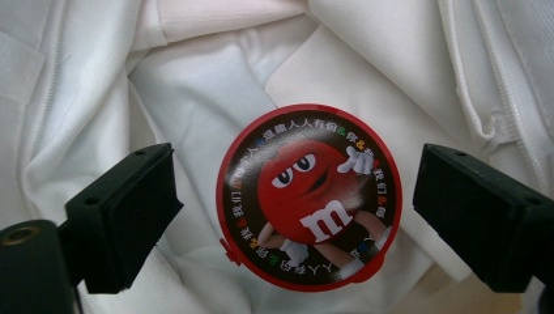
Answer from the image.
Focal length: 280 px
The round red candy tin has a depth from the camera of 0.095 metres.
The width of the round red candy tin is 0.063 metres.
